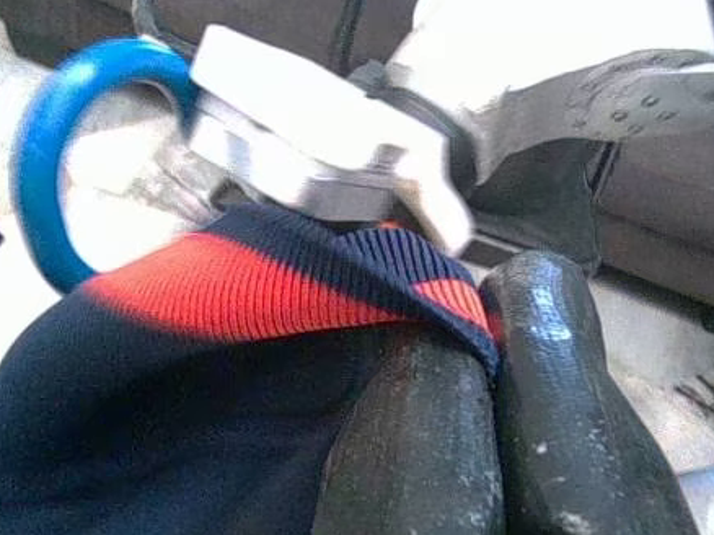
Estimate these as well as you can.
Please report the distance between the lens and the point at x=698, y=13. (Unit: centimetres) Answer in a sentence.
Its depth is about 21.1 cm.

Under 16 cm from the camera, the point at x=507, y=281? Reply YES or NO.
YES

Straight-line distance, the point at x=698, y=13 to the point at x=542, y=18 (centimetres)? Answer in a sentence.
The distance is about 5.6 cm.

Would you say the point at x=540, y=390 or the point at x=678, y=88 is farther from the camera? Answer in a sentence.
My answer is the point at x=678, y=88.

i need the depth for the point at x=481, y=74
(Unit: centimetres) Tell me briefly.
Estimated at 20.1 cm.

